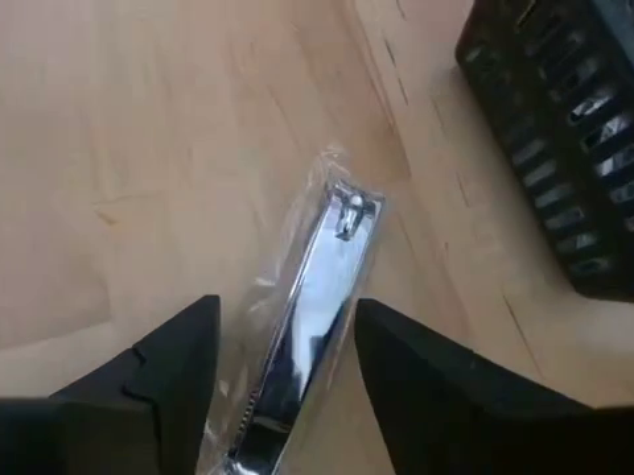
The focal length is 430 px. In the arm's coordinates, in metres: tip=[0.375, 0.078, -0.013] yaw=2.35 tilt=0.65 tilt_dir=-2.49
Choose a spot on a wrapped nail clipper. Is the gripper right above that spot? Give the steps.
Wrapped nail clipper: pixel (313, 317)
Going straight down, the gripper lands at: (296, 312)
Offset right in the picture ≈ 0.004 m
Offset up in the picture ≈ -0.001 m
Picture right, in the arm's axes = (cos(yaw), sin(yaw)) = (cos(2.35), sin(2.35)) = (-0.703, 0.711)
Picture up, in the arm's axes = (-sin(yaw), cos(yaw)) = (-0.711, -0.703)
Move = offset right × picture right + offset up × picture up = 0.004 × (-0.703, 0.711) + (-0.001) × (-0.711, -0.703) = (-0.002, 0.004) m
New position = tip + move = (0.375, 0.078) + (-0.002, 0.004) = (0.373, 0.082) m
Distance to move = √((-0.002)² + 0.004²) = 0.004 m
Lined up (within 0.02 m)? 0.004 < 0.02, so yes
